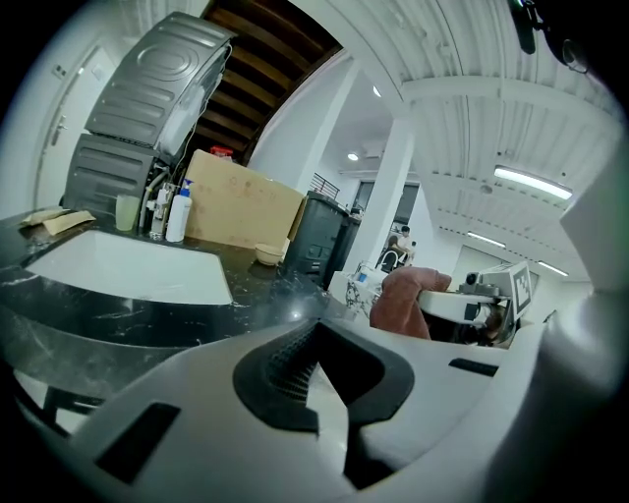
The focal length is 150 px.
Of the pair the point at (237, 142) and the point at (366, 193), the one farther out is the point at (366, 193).
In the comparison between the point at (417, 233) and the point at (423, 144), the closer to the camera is the point at (423, 144).
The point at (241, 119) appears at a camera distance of 1.47m.
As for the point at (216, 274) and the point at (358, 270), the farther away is the point at (358, 270).
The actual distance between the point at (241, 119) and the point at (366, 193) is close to 6.05m.
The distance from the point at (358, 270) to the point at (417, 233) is 5.81m.
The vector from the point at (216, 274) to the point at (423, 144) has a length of 2.96m.
